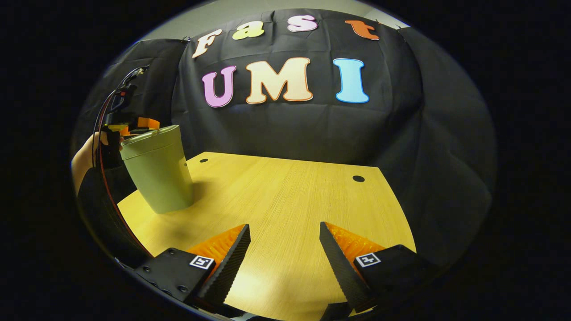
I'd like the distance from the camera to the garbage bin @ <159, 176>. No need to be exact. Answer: Around 31cm.
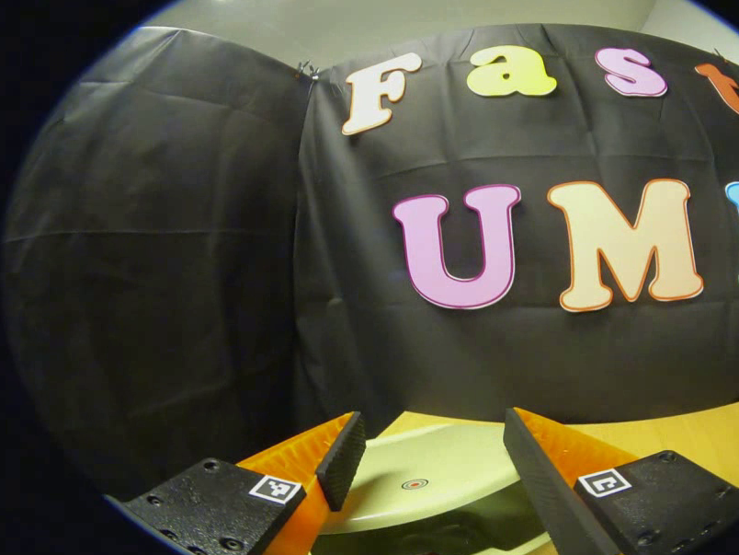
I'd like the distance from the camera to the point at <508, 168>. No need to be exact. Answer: Around 52cm.
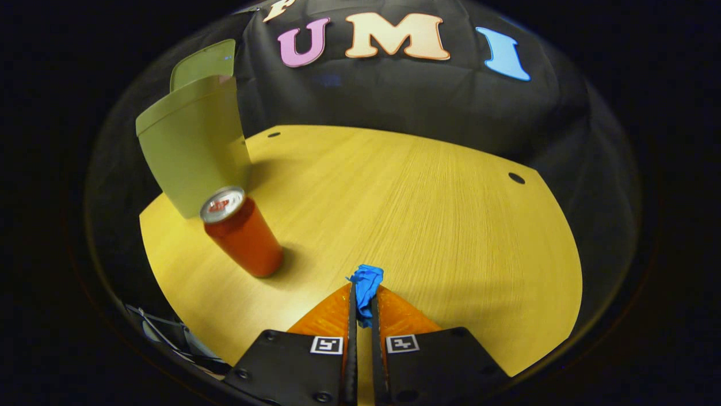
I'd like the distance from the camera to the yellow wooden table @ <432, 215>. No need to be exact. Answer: Around 28cm.
